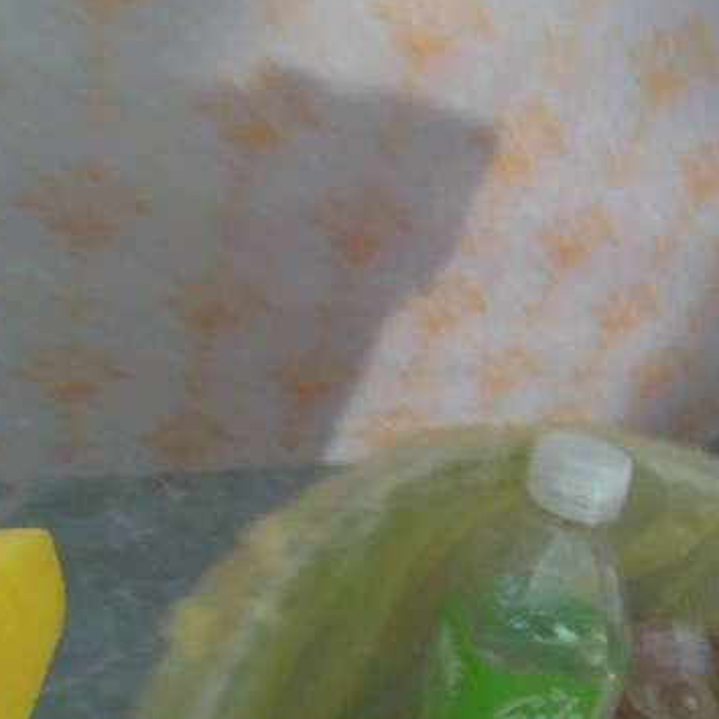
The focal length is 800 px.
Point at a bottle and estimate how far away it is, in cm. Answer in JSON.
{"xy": [531, 648], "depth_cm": 24.0}
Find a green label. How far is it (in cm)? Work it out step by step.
Position in the image: (476, 699)
Opposite edges: (429, 669), (603, 702)
Apparent size = sqrt((603 - 429)^2 + (702 - 669)^2) = 177 px
Real size ≈ 5.5 cm
Distance from the camera = focal length * real size / apparent size = 800 * 5.5 / 177 = 24.9 cm
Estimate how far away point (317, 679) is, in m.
0.276
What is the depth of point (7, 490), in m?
0.493
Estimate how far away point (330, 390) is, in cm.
53.1
